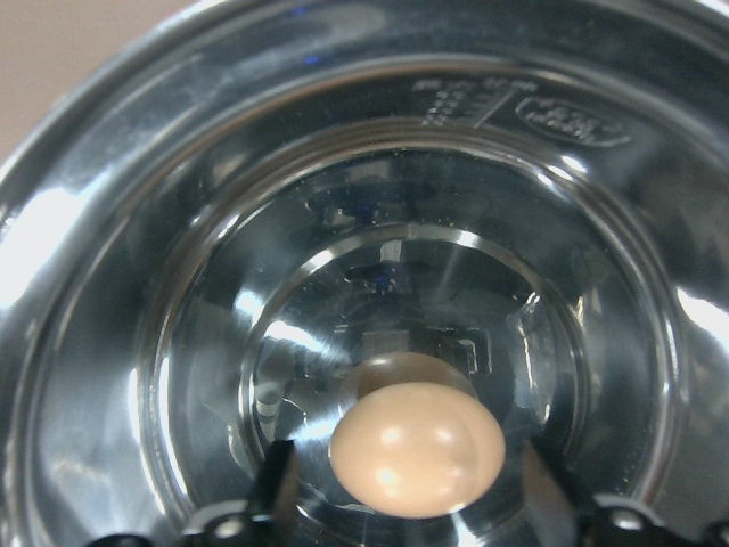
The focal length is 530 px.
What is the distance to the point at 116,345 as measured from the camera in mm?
158

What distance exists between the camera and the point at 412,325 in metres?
0.20

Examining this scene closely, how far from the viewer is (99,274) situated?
0.435 feet

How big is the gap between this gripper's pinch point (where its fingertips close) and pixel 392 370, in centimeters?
4.3

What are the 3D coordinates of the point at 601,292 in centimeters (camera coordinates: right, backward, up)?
(8.4, -18.9, -0.6)

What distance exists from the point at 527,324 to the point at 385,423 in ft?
0.24

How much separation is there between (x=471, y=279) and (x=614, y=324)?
0.175 ft

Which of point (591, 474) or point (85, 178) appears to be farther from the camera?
point (591, 474)

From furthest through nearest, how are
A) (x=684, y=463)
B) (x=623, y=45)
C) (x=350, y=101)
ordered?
(x=684, y=463), (x=350, y=101), (x=623, y=45)

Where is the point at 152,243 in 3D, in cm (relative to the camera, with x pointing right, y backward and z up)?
(-6.1, -15.0, 0.9)

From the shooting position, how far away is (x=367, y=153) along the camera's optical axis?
0.17m

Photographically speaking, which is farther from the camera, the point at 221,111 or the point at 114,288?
the point at 114,288

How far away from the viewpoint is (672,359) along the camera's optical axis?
0.19 meters

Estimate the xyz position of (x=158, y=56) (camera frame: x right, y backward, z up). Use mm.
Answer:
(-41, -104, 43)

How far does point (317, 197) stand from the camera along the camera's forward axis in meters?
0.18

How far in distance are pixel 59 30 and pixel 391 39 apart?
18.8 centimetres

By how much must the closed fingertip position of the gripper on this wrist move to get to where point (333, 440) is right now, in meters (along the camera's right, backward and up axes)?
(-0.023, -0.006, 0.006)

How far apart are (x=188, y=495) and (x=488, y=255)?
0.445 feet

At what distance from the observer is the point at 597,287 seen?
0.19 metres

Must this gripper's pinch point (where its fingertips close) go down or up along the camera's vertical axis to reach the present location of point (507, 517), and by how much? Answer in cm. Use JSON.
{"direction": "down", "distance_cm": 3.7}

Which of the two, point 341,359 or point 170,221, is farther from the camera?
point 341,359

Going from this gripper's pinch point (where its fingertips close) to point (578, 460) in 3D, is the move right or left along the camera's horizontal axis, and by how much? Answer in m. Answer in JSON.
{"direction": "right", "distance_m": 0.067}

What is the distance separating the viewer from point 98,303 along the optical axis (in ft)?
0.46

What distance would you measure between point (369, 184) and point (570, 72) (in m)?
0.08

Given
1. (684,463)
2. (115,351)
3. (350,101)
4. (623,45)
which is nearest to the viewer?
(623,45)

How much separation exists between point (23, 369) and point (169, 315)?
0.186 feet

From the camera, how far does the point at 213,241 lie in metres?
0.17
